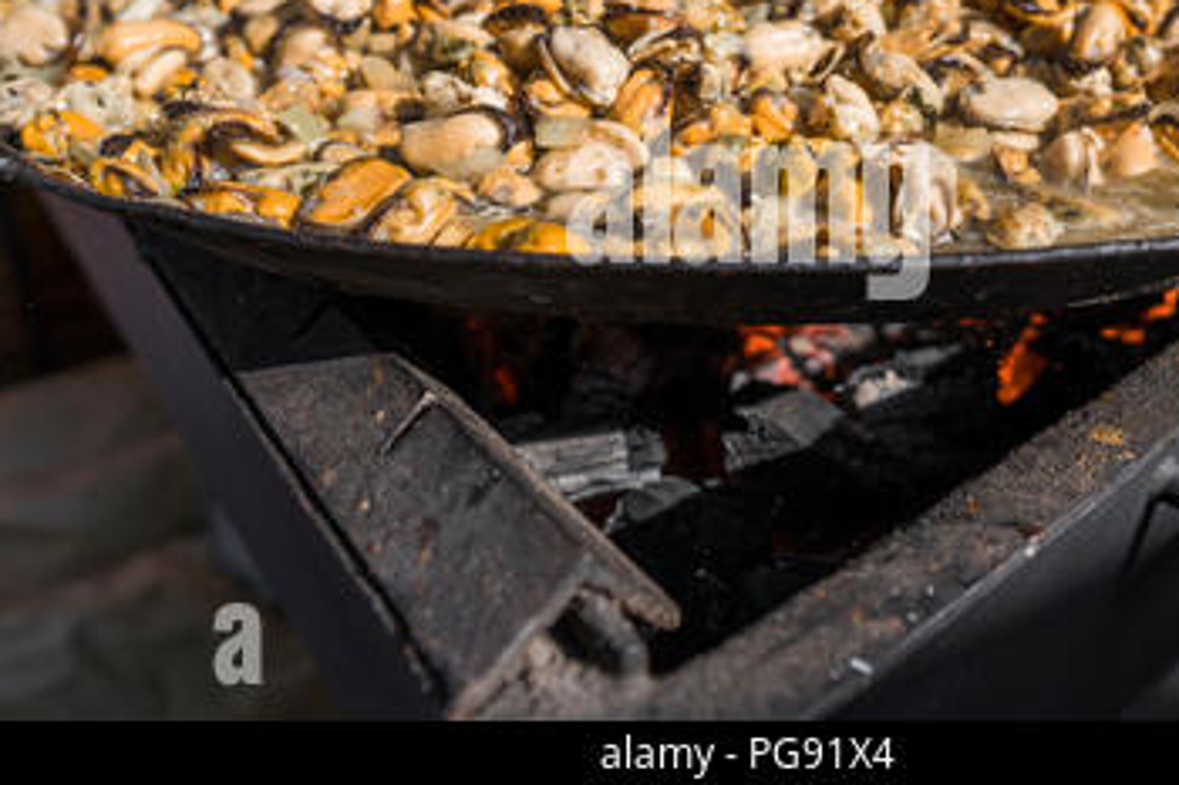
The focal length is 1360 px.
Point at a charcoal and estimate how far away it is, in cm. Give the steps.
Location: (594, 459)
Endpoints: (517, 449), (661, 459)
Size in pixels = √((661 - 517)² + (459 - 449)²) = 144 px
True size ≈ 6.6 cm
Distance = focal length × true size / size in pixels = 1360 × 6.6 / 144 = 62.3 cm
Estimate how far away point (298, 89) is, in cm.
64.5
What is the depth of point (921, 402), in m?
0.678
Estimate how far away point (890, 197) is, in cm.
53.4
